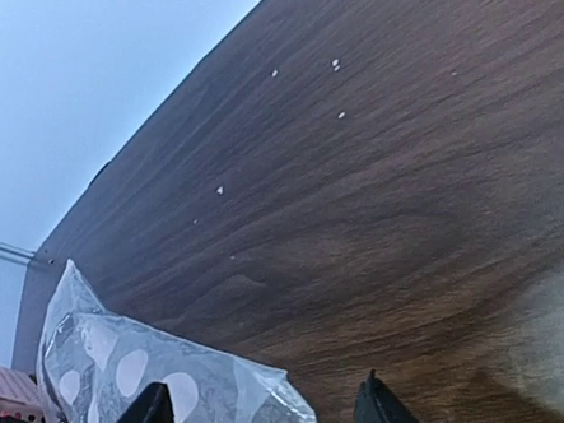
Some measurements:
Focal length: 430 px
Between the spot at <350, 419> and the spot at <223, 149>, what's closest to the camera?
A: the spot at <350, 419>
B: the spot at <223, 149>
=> A: the spot at <350, 419>
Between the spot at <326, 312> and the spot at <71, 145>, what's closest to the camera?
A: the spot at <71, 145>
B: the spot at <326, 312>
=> B: the spot at <326, 312>
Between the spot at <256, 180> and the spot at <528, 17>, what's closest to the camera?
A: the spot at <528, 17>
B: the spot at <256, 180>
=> A: the spot at <528, 17>
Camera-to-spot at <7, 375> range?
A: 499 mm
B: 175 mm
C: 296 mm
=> A: 499 mm
